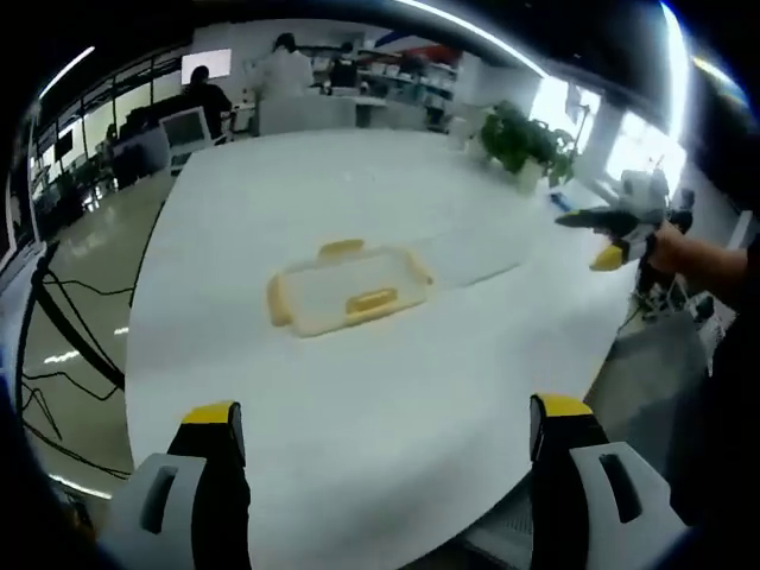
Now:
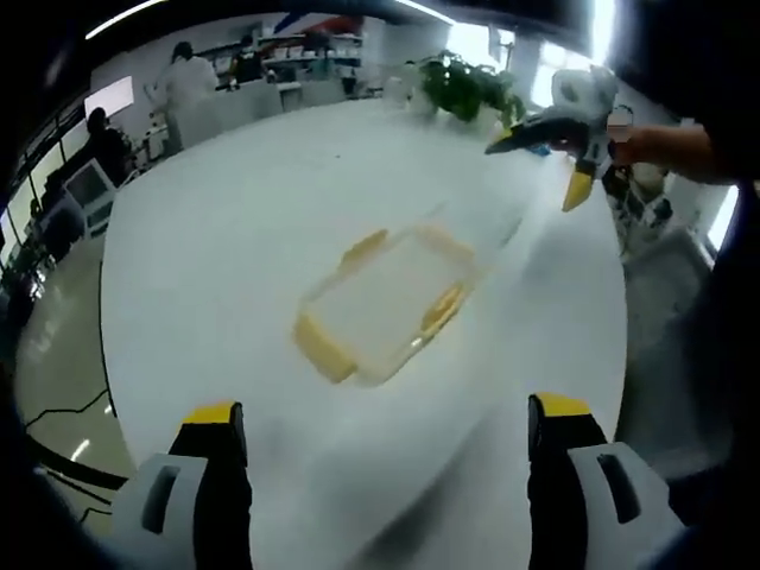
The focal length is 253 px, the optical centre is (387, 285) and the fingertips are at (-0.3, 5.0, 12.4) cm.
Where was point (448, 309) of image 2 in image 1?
[376, 306]
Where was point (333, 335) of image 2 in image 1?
[290, 298]
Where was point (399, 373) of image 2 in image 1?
[320, 337]
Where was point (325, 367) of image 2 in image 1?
[273, 315]
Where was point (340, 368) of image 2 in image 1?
[280, 318]
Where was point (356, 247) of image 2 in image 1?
[335, 244]
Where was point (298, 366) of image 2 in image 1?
[258, 308]
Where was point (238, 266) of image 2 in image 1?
[256, 236]
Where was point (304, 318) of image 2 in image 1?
[278, 282]
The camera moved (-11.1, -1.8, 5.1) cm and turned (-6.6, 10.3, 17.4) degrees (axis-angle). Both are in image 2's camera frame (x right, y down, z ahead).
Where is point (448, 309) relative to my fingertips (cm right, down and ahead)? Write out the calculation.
In image 1: (376, 306)
Lens distortion: small
With the camera's turn undone = (376, 306) rotated by (6.6, -10.3, -17.4) degrees = (333, 287)
Disparity in x = 333 − 448 = -115 px
Pixels from centre = 333 − 387 = -54 px
Depth = (focal length × move right − pixels from centre × move ahead) / disparity = (253 × (-11.1) − (-54) × 5.1) / (-115) = (-2808.3 − (-275.4)) / (-115) = -2532.9 / (-115) = 22.0 cm
Right of the camera ≈ 5.5 cm
Down from the camera ≈ 2.2 cm
From the fingertips = (right, down, depth) − fingertips = (5.5, 2.2, 22.0) − (-0.3, 5.0, 12.4) = (5.8, -2.8, 9.6) cm
Would the fingertips close on that exact spot? no
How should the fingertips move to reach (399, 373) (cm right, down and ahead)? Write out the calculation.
In image 1: (320, 337)
Lens distortion: small
With the camera's turn undone = (320, 337) rotated by (6.6, -10.3, -17.4) degrees = (287, 335)
Disparity in x = 287 − 399 = -112 px
Pixels from centre = 287 − 387 = -100 px
Depth = (focal length × move right − pixels from centre × move ahead) / disparity = (253 × (-11.1) − (-100) × 5.1) / (-112) = (-2808.3 − (-510)) / (-112) = -2298.3 / (-112) = 20.5 cm
Right of the camera ≈ 1.1 cm
Down from the camera ≈ 7.5 cm
From the fingertips = (right, down, depth) − fingertips = (1.1, 7.5, 20.5) − (-0.3, 5.0, 12.4) = (1.4, 2.5, 8.1) cm
Would the fingertips close on that exact spot? no
